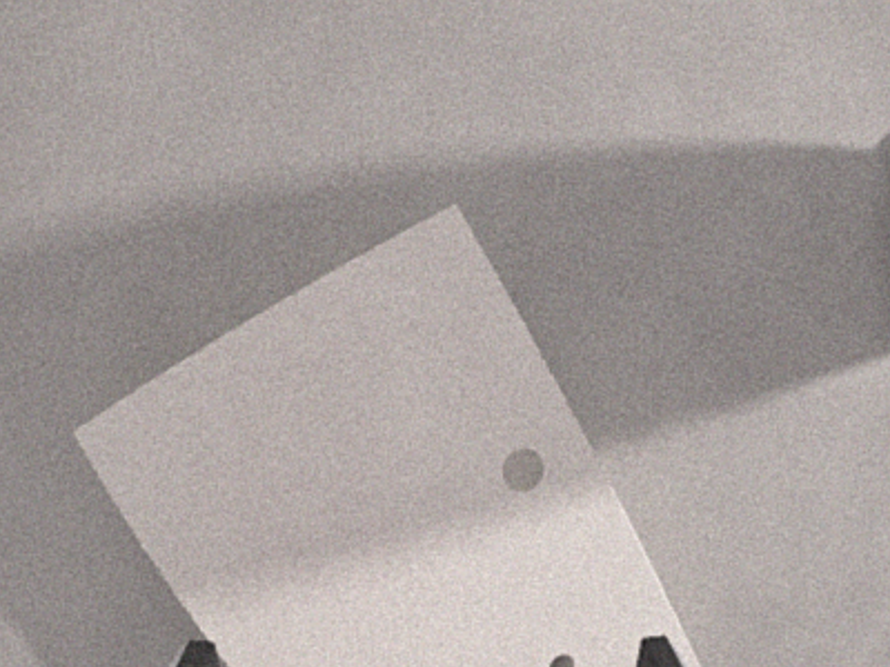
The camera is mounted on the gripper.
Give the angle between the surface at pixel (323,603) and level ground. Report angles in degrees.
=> 0
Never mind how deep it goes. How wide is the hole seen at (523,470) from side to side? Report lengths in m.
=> 0.01
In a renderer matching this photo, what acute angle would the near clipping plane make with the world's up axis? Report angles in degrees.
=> 77
